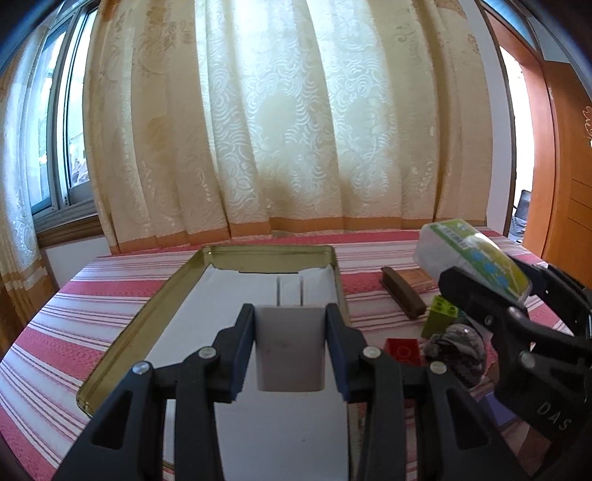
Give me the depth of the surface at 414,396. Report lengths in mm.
Looks like 61 mm.
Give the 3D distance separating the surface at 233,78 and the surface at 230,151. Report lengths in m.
I'd say 0.148 m.
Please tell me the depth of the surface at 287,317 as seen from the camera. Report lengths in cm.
It's about 10.8 cm away.
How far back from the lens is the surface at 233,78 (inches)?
Its depth is about 12.4 in.
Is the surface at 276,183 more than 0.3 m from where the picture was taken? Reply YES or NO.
YES
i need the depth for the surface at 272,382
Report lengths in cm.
It's roughly 10.3 cm from the lens.
